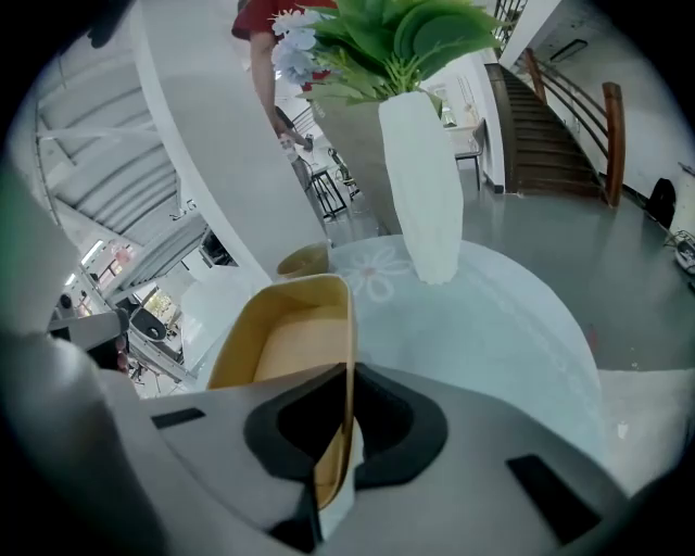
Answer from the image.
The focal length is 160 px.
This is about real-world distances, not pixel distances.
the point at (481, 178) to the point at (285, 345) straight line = 250.9 centimeters
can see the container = yes
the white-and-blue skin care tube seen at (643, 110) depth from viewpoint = not found
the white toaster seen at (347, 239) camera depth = no white toaster visible
